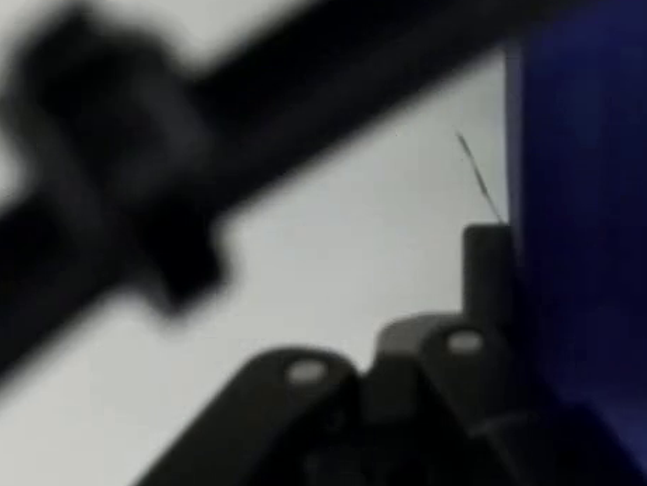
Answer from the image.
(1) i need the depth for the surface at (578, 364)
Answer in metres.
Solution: Approximately 0.142 metres
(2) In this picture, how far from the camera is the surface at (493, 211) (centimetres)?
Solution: Approximately 21.0 centimetres
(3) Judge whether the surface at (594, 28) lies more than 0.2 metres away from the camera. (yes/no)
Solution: No
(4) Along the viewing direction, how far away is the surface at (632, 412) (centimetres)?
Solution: Approximately 14.1 centimetres
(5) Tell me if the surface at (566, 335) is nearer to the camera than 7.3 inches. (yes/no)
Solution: Yes
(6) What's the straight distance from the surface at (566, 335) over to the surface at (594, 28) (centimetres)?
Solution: Approximately 4.2 centimetres
